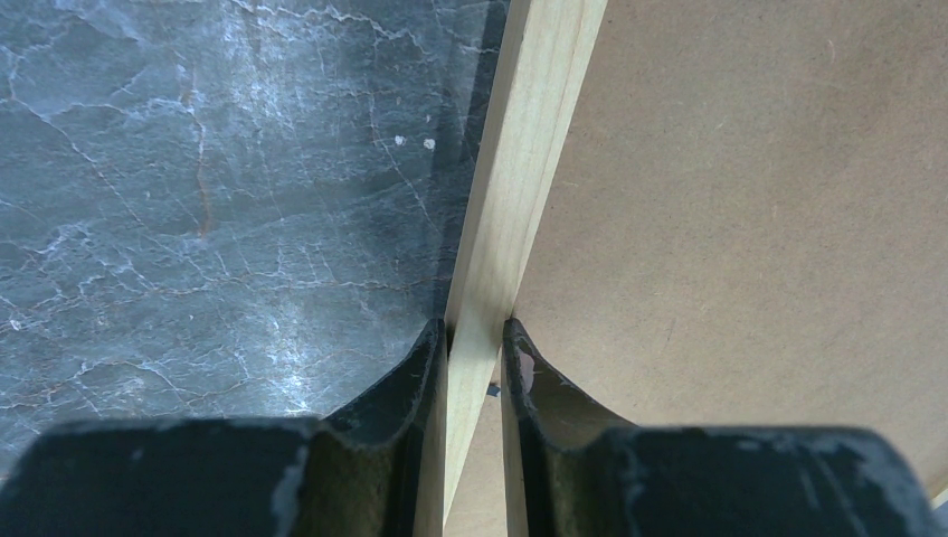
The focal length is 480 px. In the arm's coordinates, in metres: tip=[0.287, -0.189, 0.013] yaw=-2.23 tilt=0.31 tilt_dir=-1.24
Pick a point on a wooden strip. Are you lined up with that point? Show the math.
Wooden strip: at (551, 28)
Spot straight below the gripper: (472, 319)
Offset right in the image: about 0.014 m
Offset up in the image: about 0.086 m
Image right, in the arm's axes = (cos(yaw), sin(yaw)) = (cos(-2.23), sin(-2.23)) = (-0.612, -0.790)
Image up, in the arm's axes = (-sin(yaw), cos(yaw)) = (0.790, -0.612)
Move = offset right * image right + offset up * image up = 0.014 * (-0.612, -0.790) + 0.086 * (0.790, -0.612) = (0.059, -0.064) m
New position = tip + move = (0.287, -0.189) + (0.059, -0.064) = (0.346, -0.253) m
Distance to move = sqrt(0.059^2 + (-0.064)^2) = 0.087 m
Lined up (within 0.02 m)? 0.087 >= 0.02, so no
